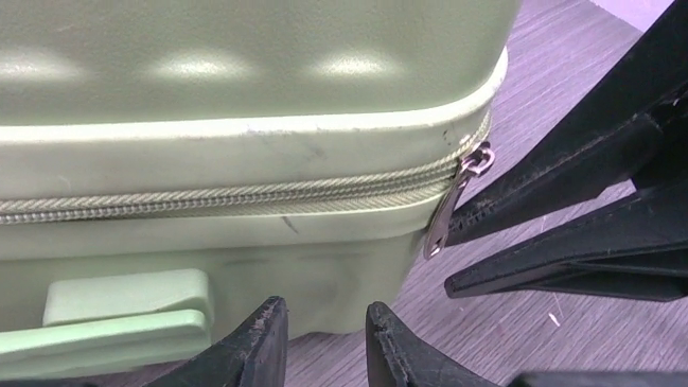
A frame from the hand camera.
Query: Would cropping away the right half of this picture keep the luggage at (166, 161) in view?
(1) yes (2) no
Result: (1)
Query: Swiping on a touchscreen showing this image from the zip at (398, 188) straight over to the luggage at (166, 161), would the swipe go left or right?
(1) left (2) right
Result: (1)
